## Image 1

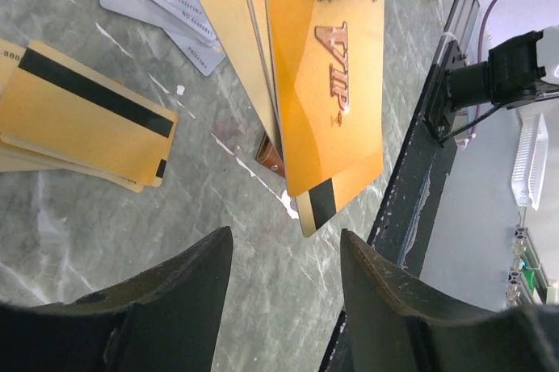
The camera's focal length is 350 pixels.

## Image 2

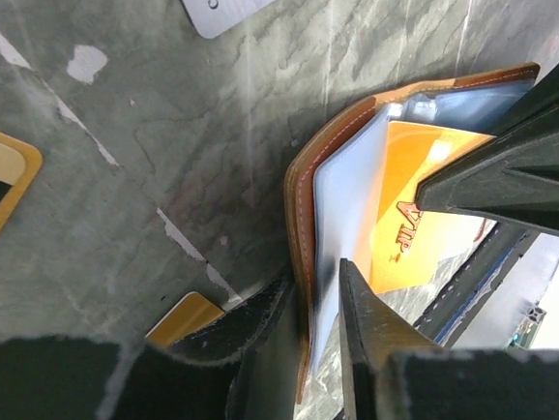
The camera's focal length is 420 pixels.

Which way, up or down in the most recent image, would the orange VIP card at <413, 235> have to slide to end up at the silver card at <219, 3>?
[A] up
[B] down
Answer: [A] up
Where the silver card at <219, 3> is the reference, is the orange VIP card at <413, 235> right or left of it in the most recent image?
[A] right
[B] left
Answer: [A] right
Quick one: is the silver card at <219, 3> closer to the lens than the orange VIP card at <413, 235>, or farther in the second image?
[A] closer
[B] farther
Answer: [A] closer
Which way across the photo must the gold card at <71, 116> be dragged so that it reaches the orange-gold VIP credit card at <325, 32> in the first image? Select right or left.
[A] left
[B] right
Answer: [B] right
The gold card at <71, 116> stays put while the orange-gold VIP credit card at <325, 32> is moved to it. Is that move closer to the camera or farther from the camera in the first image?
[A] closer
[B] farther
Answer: [B] farther
